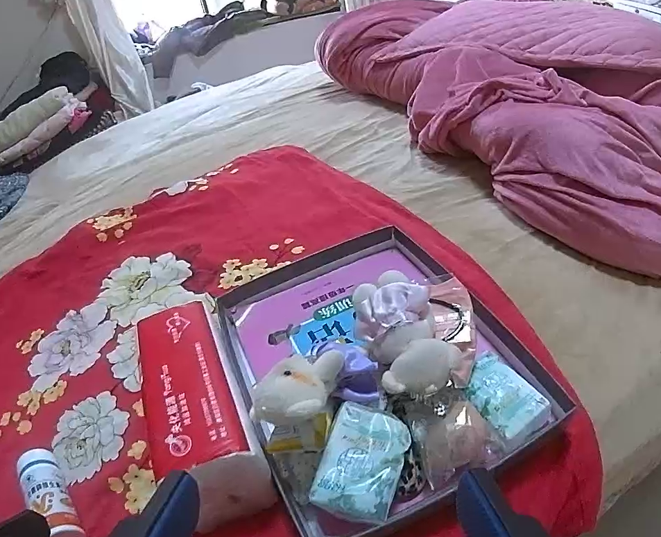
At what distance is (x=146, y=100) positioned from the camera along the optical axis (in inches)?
86.70

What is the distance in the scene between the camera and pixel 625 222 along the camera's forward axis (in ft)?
1.323

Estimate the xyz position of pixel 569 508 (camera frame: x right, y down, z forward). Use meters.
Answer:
(0.190, 0.177, 0.255)

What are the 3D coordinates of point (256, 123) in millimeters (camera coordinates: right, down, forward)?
(-196, -400, 1098)

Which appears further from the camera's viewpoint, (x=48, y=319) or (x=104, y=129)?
(x=104, y=129)

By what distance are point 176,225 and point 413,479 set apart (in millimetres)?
569

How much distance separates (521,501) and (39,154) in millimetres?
2140

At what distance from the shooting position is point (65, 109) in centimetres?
160.9

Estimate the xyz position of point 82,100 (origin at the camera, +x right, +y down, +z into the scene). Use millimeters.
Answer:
(-1350, -1022, 1973)

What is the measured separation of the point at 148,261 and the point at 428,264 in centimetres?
41.3

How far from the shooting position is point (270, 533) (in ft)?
0.870

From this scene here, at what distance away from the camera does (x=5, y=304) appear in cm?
62.9

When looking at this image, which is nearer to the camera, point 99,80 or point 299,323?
point 299,323

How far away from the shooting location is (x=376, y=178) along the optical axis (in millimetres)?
702

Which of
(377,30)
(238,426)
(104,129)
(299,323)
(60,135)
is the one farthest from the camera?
(104,129)

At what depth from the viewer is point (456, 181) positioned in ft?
2.121

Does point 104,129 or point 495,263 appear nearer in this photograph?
point 495,263

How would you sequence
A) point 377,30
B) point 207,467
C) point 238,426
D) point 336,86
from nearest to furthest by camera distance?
point 207,467
point 238,426
point 377,30
point 336,86

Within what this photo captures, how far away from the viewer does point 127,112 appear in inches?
86.05

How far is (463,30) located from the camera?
2.699 ft

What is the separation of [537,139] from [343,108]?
66.6cm

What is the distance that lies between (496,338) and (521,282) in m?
0.108

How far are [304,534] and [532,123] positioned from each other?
0.524 m
